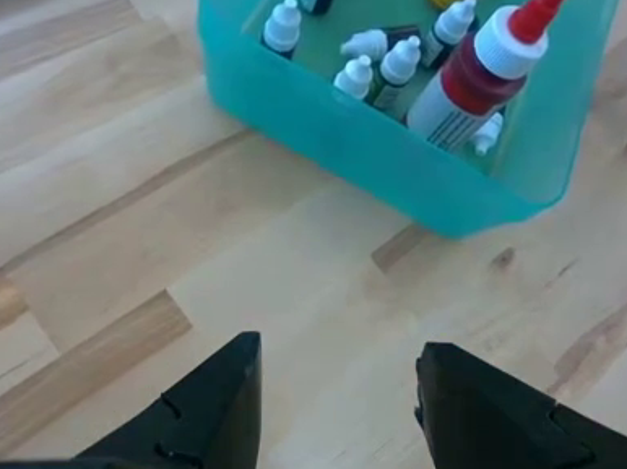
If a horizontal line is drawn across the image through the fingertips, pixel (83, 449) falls below it.
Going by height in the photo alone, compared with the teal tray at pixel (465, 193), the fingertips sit lower.
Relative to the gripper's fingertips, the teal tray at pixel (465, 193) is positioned 3 inches right, 0 inches up and 6 inches forward.
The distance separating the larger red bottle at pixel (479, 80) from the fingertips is 7 inches.
